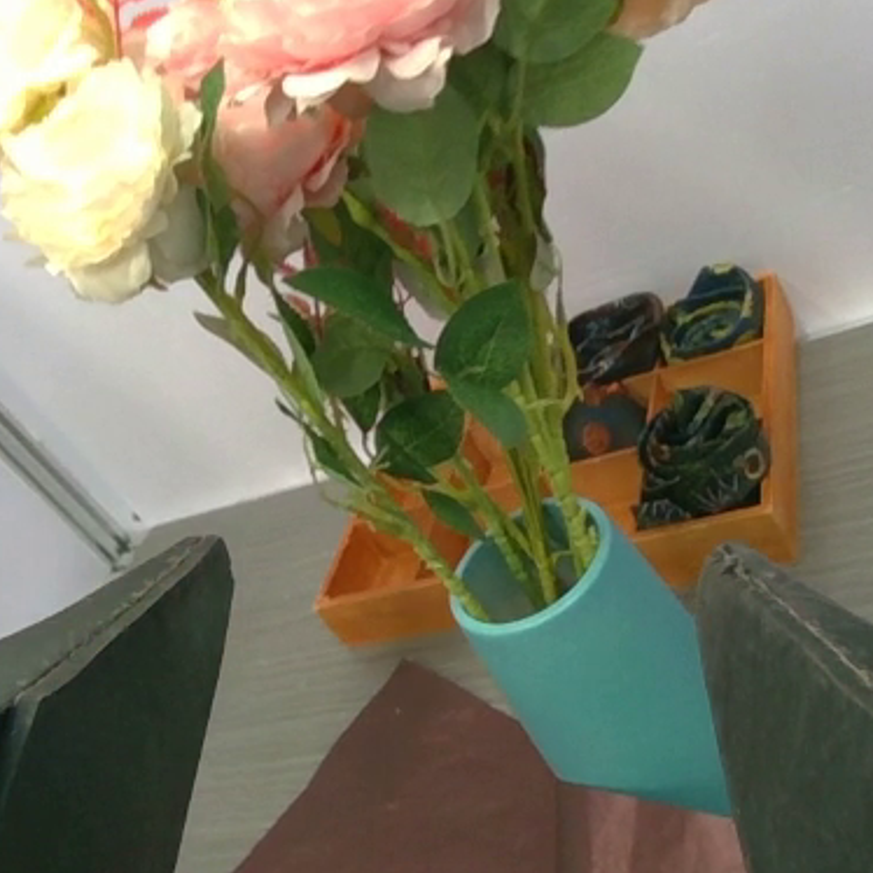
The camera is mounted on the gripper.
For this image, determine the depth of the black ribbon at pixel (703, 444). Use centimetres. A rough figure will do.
About 61cm.

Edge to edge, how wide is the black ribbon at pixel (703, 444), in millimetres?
Close to 77mm.

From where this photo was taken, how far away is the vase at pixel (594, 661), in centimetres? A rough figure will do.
37cm.

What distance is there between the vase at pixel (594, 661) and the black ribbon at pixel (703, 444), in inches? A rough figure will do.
It's about 11in.

